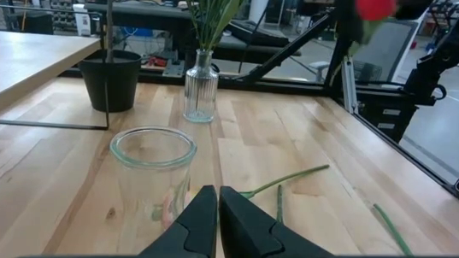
**Would you need to slide right to line up with the black pot located at (112, 79)?
A: No
B: Yes**
A: No

**By how much should the gripper move forward to bring its tips level with the black pot located at (112, 79)?
A: 70.8 centimeters
B: 123.0 centimeters
C: 40.8 centimeters
D: 23.5 centimeters**
C: 40.8 centimeters

